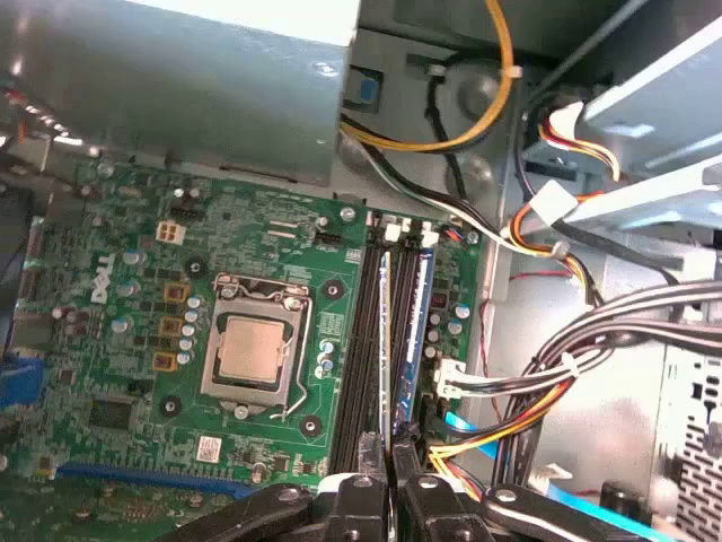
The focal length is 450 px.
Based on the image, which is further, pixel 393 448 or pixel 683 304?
pixel 683 304

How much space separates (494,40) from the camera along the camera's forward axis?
0.856ft

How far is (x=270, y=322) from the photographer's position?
0.242 m

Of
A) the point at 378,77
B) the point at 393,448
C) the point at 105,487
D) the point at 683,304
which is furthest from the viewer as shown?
the point at 378,77

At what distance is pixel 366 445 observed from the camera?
0.140 metres

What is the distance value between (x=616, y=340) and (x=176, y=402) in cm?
22.1

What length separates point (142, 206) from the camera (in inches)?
9.54

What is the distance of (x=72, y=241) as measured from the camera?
234mm

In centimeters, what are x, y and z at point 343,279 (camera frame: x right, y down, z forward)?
(-0.9, 0.1, 25.1)

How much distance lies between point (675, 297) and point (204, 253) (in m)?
0.227

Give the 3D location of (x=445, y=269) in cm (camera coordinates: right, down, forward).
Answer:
(4.8, -0.4, 25.3)

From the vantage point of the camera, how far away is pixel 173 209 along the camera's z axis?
0.244m

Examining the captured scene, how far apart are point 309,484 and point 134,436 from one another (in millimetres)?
97

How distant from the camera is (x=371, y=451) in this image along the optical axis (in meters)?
0.134

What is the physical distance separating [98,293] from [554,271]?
261 millimetres

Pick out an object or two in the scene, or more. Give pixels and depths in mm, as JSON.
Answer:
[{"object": "CPU socket", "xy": [254, 348], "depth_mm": 241}]

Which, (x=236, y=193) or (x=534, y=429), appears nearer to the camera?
(x=534, y=429)

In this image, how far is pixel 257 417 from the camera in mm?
243
